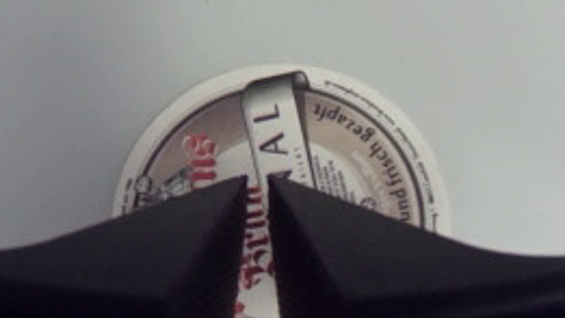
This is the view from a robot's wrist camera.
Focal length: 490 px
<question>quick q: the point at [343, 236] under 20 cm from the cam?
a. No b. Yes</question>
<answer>b</answer>
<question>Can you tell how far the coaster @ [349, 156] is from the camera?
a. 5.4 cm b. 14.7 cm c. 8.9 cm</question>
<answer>b</answer>
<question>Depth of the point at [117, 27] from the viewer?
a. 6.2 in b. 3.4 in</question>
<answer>a</answer>
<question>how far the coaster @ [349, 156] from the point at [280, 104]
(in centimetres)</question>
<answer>2.6 cm</answer>
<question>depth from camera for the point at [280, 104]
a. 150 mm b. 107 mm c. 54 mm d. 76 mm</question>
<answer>a</answer>
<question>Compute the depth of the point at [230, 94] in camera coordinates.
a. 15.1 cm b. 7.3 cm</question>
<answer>a</answer>
